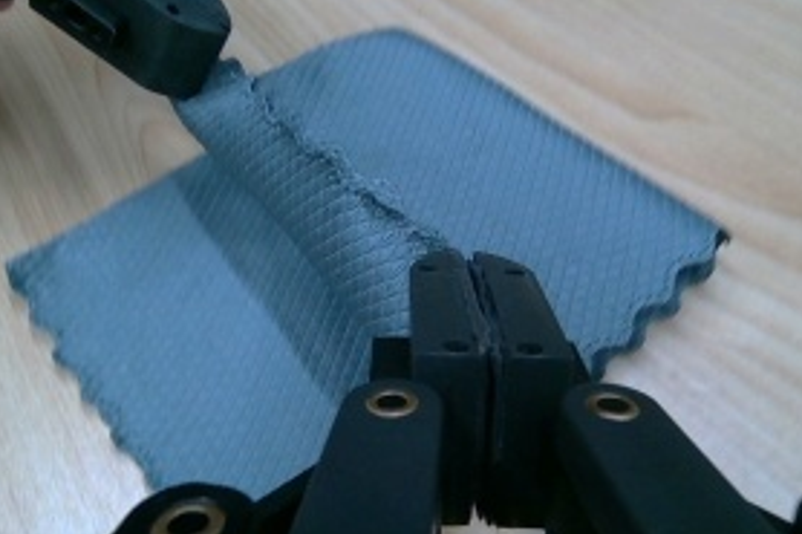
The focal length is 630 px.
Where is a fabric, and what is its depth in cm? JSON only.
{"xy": [217, 292], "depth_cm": 15.7}
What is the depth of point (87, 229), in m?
0.171
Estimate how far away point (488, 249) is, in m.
0.144
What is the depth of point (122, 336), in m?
0.151
